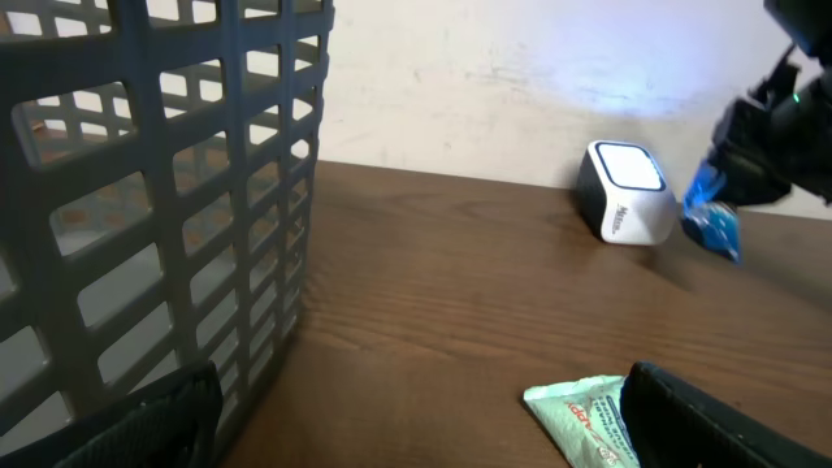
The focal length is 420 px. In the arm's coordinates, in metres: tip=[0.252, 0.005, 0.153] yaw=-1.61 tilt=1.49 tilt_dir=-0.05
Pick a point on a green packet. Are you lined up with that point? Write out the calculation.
Green packet: at (576, 407)
Where the gripper would land, going straight down: below the image
Error right in the image ≈ 0.121 m
Error up in the image ≈ 0.111 m
Image right, in the arm's axes = (cos(yaw), sin(yaw)) = (cos(-1.61), sin(-1.61)) = (-0.039, -0.999)
Image up, in the arm's axes = (-sin(yaw), cos(yaw)) = (0.999, -0.039)
Move = error right · image right + error up · image up = 0.121 · (-0.039, -0.999) + 0.111 · (0.999, -0.039) = (0.106, -0.125) m
Goal = tip + move = (0.252, 0.005) + (0.106, -0.125) = (0.358, -0.120) m
Distance to move = √(0.106² + (-0.125)²) = 0.164 m
Lined up (within 0.02 m)? 0.164 ≥ 0.02, so no
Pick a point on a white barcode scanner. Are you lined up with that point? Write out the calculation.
White barcode scanner: at (625, 195)
Where the gripper would land, going straight down: below the image
Error right in the image ≈ 0.244 m
Error up in the image ≈ 0.361 m
Image right, in the arm's axes = (cos(yaw), sin(yaw)) = (cos(-1.61), sin(-1.61)) = (-0.039, -0.999)
Image up, in the arm's axes = (-sin(yaw), cos(yaw)) = (0.999, -0.039)
Move = error right · image right + error up · image up = 0.244 · (-0.039, -0.999) + 0.361 · (0.999, -0.039) = (0.351, -0.258) m
Goal = tip + move = (0.252, 0.005) + (0.351, -0.258) = (0.603, -0.253) m
Distance to move = √(0.351² + (-0.258)²) = 0.436 m
Lined up (within 0.02 m)? 0.436 ≥ 0.02, so no
